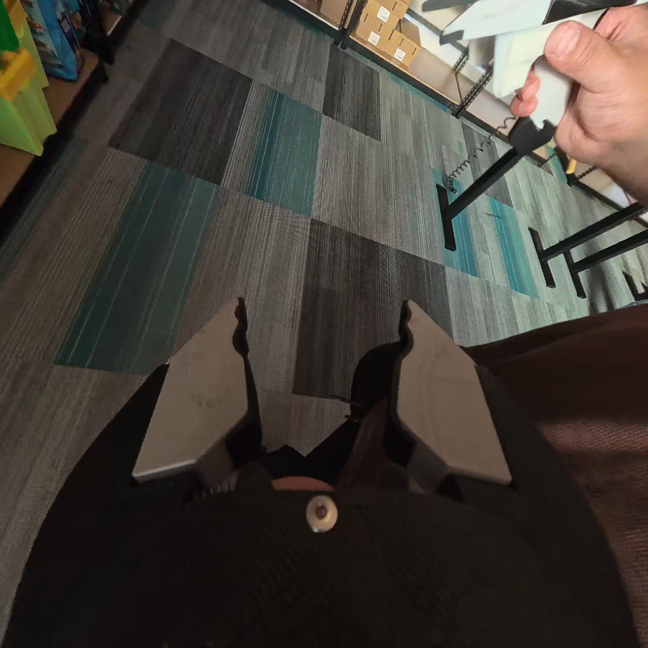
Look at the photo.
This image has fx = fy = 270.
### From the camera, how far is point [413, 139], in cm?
Roughly 216.1 cm.

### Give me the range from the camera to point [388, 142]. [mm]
Roughly 2005 mm.

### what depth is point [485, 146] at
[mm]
Roughly 2638 mm.

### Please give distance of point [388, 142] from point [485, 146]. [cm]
Roughly 131.5 cm.

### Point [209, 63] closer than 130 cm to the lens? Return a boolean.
False

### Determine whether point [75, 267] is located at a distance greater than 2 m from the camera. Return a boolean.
False

